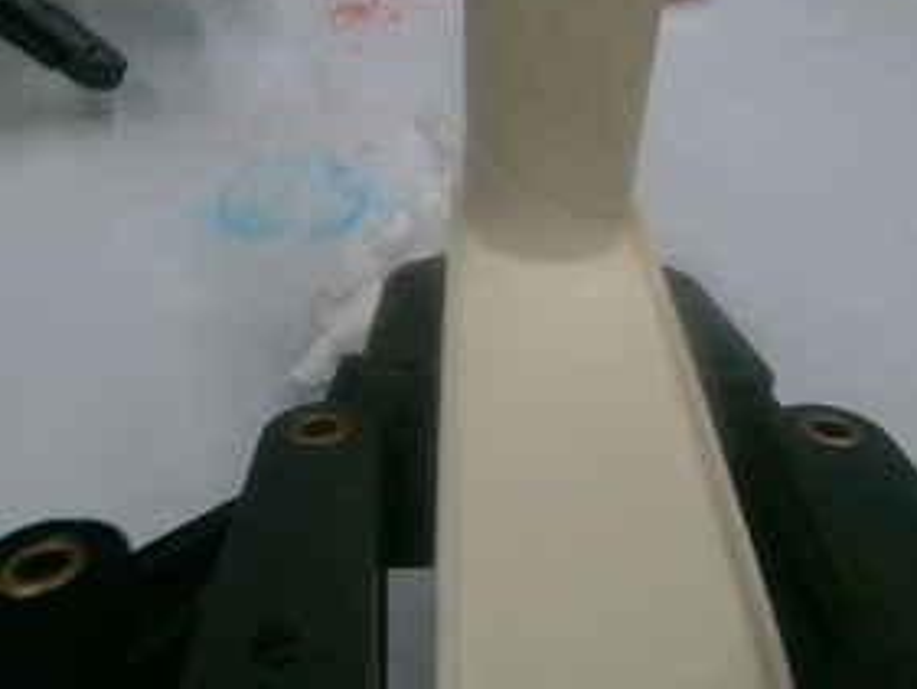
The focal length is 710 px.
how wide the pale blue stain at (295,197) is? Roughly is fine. 5 centimeters
